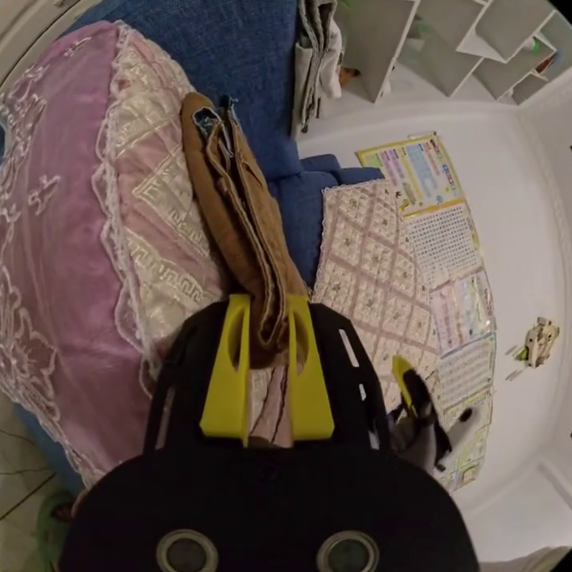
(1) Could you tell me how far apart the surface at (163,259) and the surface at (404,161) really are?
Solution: 270.6 cm
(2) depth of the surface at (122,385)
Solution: 18.3 cm
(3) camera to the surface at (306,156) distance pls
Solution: 216.2 cm
